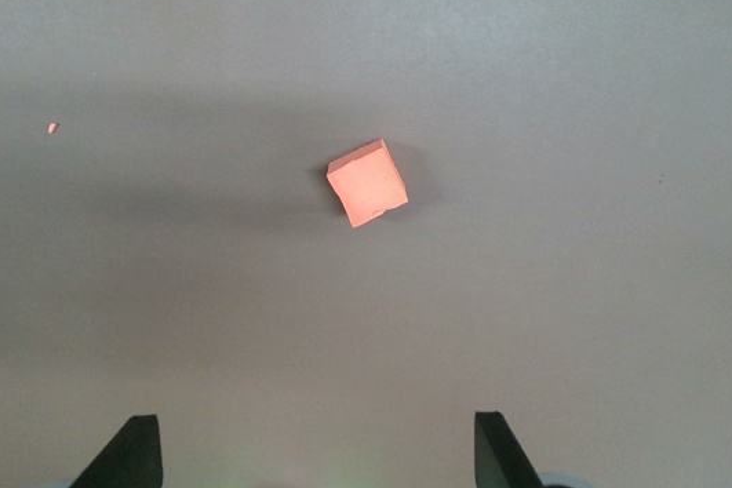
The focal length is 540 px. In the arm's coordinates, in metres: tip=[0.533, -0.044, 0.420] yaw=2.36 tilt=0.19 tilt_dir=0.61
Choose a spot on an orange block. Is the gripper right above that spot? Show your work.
Orange block: pixel (367, 182)
Spot straight below the gripper: (351, 173)
Error right in the image ≈ 0.015 m
Error up in the image ≈ -0.009 m
Image right, in the arm's axes = (cos(yaw), sin(yaw)) = (cos(2.36), sin(2.36)) = (-0.710, 0.704)
Image up, in the arm's axes = (-sin(yaw), cos(yaw)) = (-0.704, -0.710)
Move = error right * image right + error up * image up = 0.015 * (-0.710, 0.704) + (-0.009) * (-0.704, -0.710) = (-0.004, 0.017) m
Target = tip + move = (0.533, -0.044) + (-0.004, 0.017) = (0.529, -0.027) m
Length of the move = sqrt((-0.004)^2 + 0.017^2) = 0.017 m
Lined up (within 0.02 m)? 0.017 < 0.02, so yes
